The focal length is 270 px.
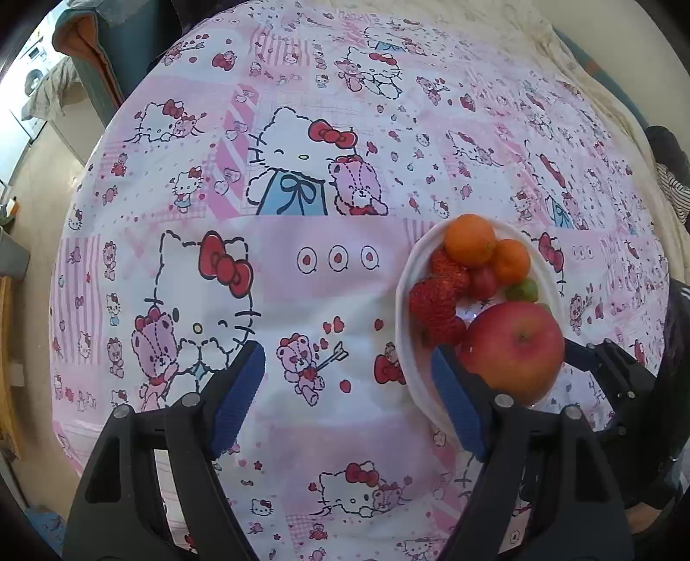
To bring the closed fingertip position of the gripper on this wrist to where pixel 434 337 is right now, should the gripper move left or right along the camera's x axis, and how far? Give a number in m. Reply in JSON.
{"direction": "right", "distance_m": 0.064}

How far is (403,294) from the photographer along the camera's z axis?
0.592 ft

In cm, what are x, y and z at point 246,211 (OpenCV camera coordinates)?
(-6.9, -4.5, 17.1)

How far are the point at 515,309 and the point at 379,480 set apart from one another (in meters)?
0.152

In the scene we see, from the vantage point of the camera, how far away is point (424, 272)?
0.197 meters

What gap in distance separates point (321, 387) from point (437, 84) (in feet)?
1.283

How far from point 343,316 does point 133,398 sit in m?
0.168

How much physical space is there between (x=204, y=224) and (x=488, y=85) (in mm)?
471

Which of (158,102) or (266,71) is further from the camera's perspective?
(266,71)

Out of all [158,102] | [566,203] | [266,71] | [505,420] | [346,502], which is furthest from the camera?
[566,203]

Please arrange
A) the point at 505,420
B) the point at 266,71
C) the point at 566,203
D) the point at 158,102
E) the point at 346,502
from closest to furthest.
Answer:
the point at 505,420
the point at 346,502
the point at 158,102
the point at 266,71
the point at 566,203

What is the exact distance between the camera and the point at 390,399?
173 mm

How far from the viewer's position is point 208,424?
0.062m

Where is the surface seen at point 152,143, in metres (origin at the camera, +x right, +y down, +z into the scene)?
(-0.166, -0.114, 0.160)

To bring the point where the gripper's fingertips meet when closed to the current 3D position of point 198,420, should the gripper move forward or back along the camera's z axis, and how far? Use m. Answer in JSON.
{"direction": "back", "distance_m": 0.069}

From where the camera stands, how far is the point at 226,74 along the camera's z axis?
19.7cm

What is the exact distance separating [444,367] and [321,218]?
13.5 cm

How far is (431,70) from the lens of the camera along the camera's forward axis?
296mm

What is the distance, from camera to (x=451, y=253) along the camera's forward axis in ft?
0.640

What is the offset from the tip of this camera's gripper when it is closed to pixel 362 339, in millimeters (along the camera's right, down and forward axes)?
(11, 10, 54)

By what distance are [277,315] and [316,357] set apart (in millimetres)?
39

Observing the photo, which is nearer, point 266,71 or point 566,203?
point 266,71

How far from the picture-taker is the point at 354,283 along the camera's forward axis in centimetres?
19.1

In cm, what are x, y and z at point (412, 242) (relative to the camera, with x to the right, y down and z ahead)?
(5.1, -2.7, 20.2)

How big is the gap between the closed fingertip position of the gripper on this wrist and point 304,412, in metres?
0.061

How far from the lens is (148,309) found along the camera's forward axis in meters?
0.147
